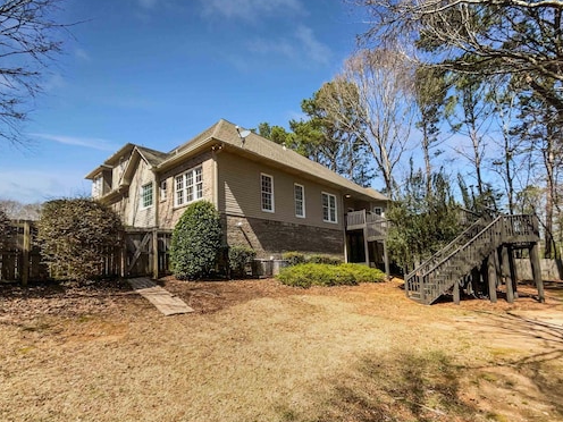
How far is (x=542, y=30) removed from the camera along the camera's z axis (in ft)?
28.8

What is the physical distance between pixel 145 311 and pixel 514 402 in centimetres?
652

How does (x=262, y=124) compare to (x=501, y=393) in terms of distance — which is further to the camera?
(x=262, y=124)

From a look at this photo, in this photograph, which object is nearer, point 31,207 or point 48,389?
point 48,389

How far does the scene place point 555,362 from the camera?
439cm

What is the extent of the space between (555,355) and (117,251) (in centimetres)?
1040

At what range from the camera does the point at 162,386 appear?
142 inches

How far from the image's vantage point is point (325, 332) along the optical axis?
5935 millimetres

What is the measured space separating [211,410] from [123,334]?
115 inches

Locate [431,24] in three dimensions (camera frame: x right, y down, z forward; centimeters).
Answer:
(334, -410, 692)

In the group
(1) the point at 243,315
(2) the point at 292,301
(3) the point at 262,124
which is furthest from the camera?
(3) the point at 262,124

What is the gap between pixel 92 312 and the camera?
620 cm

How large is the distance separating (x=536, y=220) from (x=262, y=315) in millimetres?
10056

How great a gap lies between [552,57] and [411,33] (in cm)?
485

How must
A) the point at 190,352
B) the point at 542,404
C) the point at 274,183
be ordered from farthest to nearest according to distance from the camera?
1. the point at 274,183
2. the point at 190,352
3. the point at 542,404

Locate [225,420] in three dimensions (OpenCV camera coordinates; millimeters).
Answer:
(-565, 2126, 2953)

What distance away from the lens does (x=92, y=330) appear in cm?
534

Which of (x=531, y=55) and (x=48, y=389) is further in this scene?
(x=531, y=55)

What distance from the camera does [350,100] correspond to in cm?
2311

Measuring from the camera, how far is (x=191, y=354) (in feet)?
15.0

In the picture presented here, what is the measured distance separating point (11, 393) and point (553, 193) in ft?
59.1

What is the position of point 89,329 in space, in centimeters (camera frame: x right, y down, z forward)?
(-339, 212, 537)

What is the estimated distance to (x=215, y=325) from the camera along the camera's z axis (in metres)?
6.01
